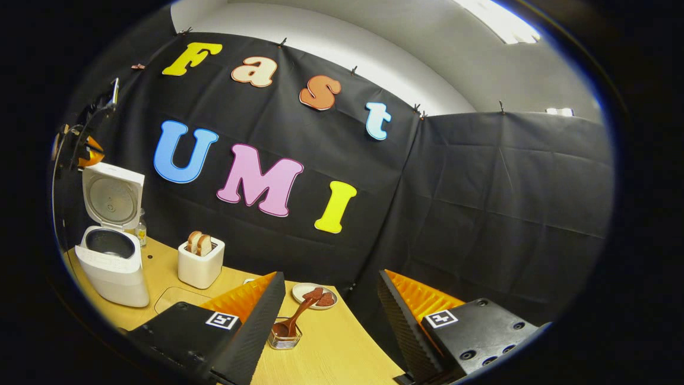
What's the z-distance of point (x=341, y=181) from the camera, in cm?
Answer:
102.0 cm.
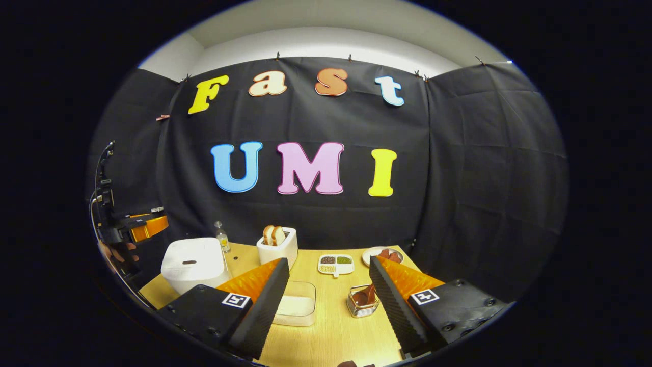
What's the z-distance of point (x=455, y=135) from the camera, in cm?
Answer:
72.4 cm.
